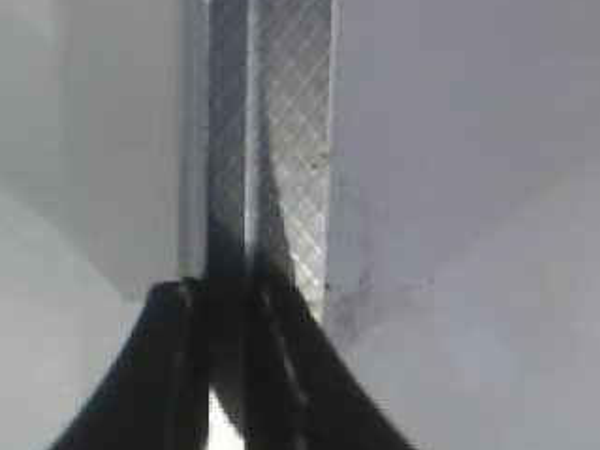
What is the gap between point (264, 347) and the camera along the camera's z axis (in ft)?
0.34

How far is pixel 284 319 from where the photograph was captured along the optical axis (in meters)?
0.11

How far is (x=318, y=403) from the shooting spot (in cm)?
9.0

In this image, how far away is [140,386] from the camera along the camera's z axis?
0.299ft
